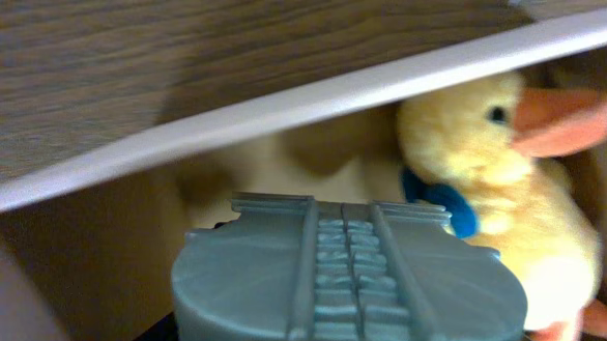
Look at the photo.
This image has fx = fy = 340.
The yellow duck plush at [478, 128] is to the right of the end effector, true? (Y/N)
Y
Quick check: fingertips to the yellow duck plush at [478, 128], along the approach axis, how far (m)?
0.050m
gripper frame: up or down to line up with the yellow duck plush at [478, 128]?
up
